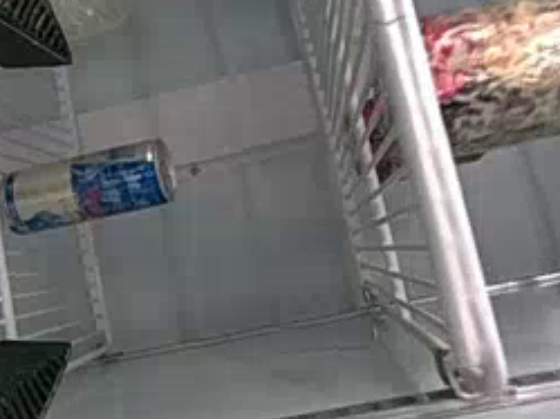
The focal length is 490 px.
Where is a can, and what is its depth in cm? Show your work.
Position in the image: (113, 182)
Opposite edges: (80, 157), (94, 218)
Size in the image = √((94 − 80)² + (218 − 157)²) = 63 px
Actual size ≈ 4.9 cm
Distance = focal length × actual size ÷ size in the image = 490 × 4.9 ÷ 63 = 38.1 cm
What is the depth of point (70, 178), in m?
0.374
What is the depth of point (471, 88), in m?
0.197
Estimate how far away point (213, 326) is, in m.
0.530
